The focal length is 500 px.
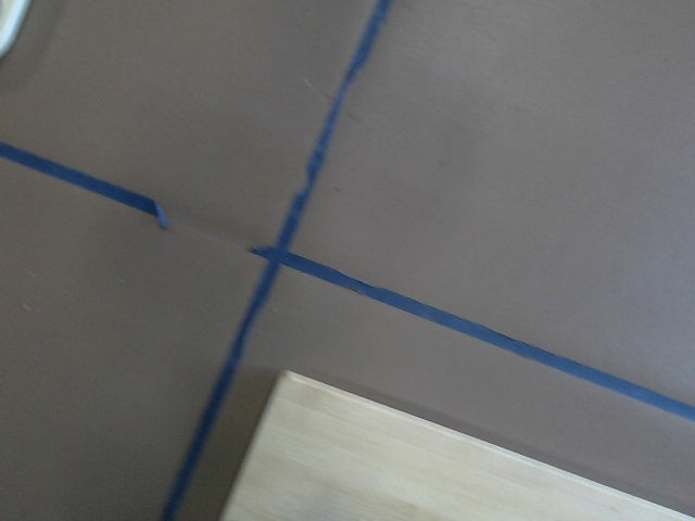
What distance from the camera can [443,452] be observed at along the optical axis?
1.136 feet

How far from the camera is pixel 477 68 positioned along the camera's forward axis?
1.160 ft

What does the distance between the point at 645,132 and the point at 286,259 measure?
0.273 metres

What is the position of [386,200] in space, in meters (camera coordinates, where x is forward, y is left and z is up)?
(0.352, -0.026, 0.041)

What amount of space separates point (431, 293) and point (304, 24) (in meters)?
0.207

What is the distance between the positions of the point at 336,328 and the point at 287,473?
0.340 feet

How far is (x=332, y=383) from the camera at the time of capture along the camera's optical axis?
351mm

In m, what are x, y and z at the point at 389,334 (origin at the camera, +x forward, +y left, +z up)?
(0.353, -0.028, -0.054)

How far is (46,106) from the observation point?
1.109ft

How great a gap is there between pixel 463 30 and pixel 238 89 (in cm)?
16.3

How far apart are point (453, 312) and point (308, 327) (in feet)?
0.336

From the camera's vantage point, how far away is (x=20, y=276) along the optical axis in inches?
13.38

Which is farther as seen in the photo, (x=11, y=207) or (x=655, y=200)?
(x=655, y=200)

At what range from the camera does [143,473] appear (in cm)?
34.7

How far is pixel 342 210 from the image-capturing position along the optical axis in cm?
35.0

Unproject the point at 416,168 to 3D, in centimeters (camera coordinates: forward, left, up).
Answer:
(35.2, -4.7, 6.3)

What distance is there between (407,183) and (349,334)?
114 mm

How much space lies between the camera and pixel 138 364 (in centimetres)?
34.5

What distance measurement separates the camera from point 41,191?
0.339m
